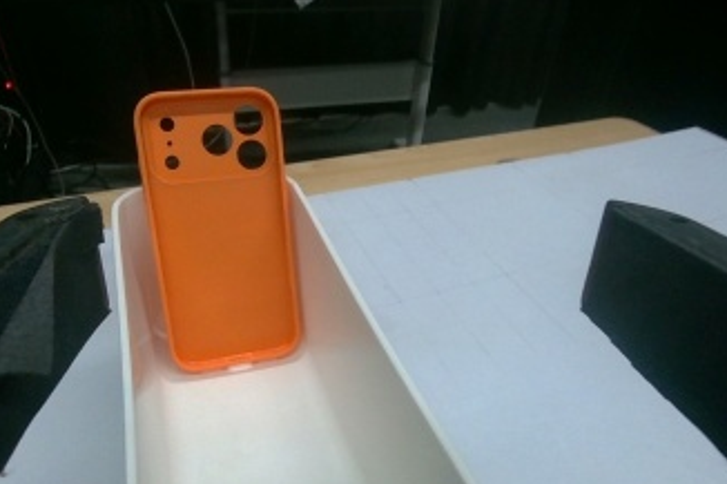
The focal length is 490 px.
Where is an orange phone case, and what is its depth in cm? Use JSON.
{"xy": [219, 233], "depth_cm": 27.4}
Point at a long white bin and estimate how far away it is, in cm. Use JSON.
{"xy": [384, 357], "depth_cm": 18.3}
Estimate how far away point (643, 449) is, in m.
0.253
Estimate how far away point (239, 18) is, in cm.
161.3
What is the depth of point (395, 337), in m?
0.312
